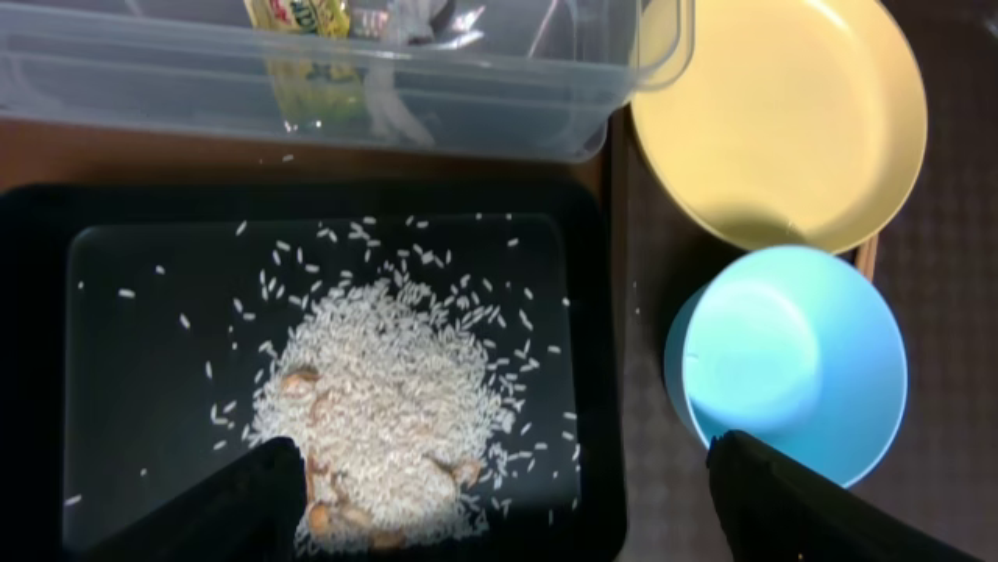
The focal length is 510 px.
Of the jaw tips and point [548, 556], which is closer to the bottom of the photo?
point [548, 556]

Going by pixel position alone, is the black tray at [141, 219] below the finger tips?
nope

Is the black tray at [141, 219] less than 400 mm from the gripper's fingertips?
yep

